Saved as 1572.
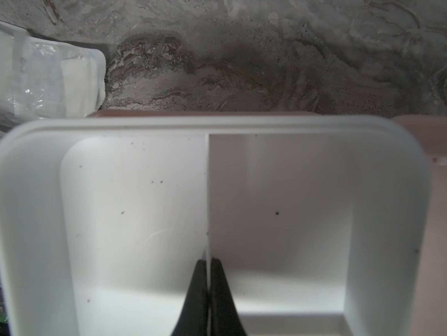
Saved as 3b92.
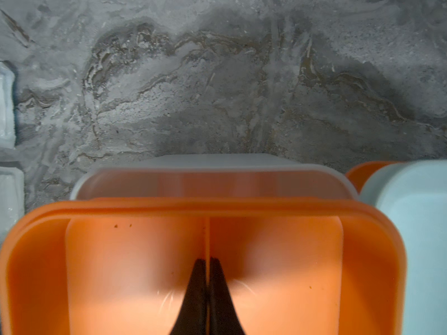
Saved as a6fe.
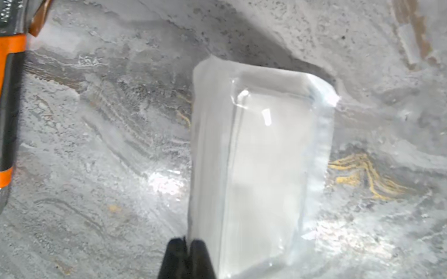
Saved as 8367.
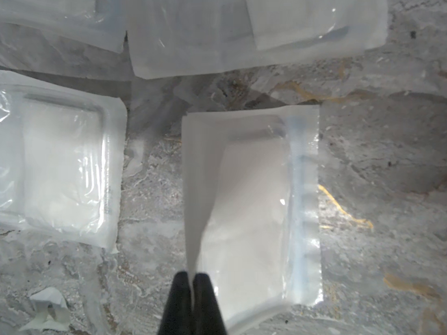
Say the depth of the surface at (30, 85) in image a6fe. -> 16.1 cm
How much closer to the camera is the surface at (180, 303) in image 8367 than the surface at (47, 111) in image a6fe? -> 8.4 cm
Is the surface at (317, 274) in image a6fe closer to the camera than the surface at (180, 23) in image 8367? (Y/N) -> N
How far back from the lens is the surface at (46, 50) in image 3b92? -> 20.9 cm
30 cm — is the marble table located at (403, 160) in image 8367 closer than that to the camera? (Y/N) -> Y
